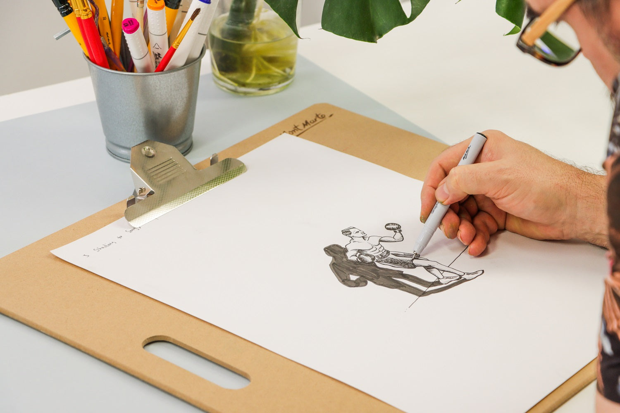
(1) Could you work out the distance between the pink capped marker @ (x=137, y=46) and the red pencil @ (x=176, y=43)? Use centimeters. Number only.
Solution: 4.2
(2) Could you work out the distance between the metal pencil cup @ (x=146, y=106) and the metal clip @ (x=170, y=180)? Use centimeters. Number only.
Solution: 8.6
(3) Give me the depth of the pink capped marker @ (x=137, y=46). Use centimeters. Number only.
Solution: 88.9
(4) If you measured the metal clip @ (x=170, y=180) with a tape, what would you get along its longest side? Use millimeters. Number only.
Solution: 117
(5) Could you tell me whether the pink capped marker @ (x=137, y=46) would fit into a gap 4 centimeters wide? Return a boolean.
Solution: True
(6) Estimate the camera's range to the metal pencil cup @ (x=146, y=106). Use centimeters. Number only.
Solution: 92.2
